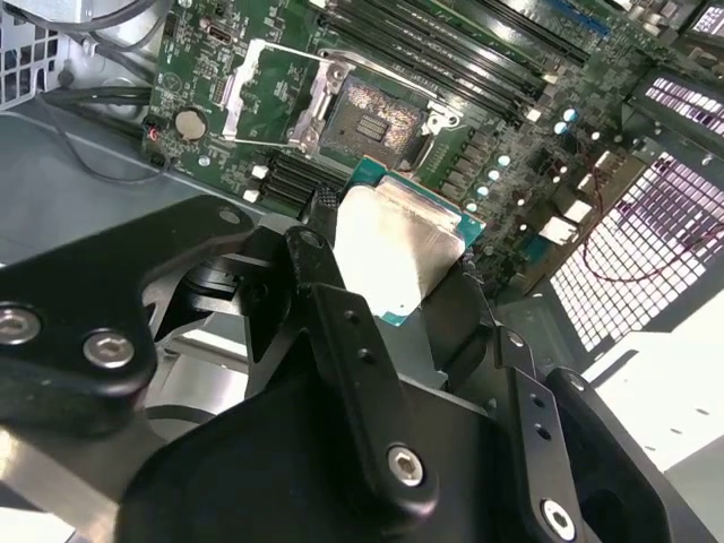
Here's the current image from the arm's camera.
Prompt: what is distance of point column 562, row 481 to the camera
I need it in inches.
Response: Approximately 2.9 inches.

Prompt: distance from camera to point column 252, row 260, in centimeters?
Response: Approximately 10.4 centimeters.

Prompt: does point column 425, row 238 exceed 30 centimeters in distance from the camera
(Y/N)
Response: N.

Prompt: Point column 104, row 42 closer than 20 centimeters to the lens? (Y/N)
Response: N.

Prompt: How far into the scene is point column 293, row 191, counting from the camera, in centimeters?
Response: Approximately 33.5 centimeters.

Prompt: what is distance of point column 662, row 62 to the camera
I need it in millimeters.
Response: Approximately 257 millimeters.

